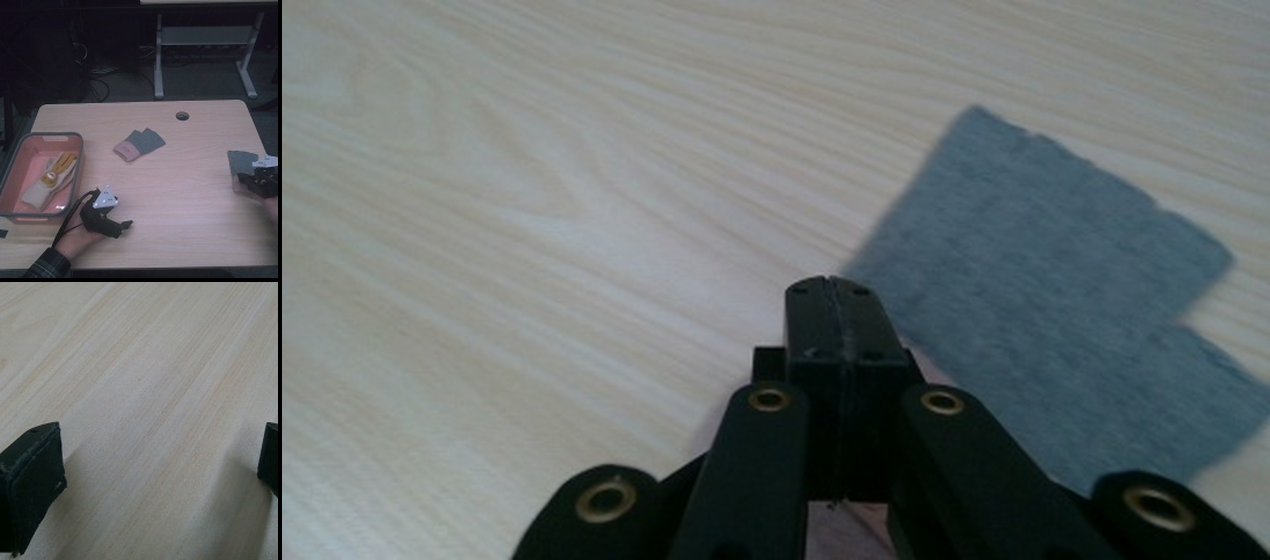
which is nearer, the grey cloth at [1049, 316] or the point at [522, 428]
point at [522, 428]
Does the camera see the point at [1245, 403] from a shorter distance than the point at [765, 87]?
Yes.
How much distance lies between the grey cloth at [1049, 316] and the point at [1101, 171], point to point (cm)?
6.6
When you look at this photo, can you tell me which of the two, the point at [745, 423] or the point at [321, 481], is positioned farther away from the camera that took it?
point at [321, 481]
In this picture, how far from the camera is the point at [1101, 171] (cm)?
17.7
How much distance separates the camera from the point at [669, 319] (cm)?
14.6
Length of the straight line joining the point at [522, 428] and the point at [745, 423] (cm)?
8.8
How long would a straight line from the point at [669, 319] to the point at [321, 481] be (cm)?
9.1
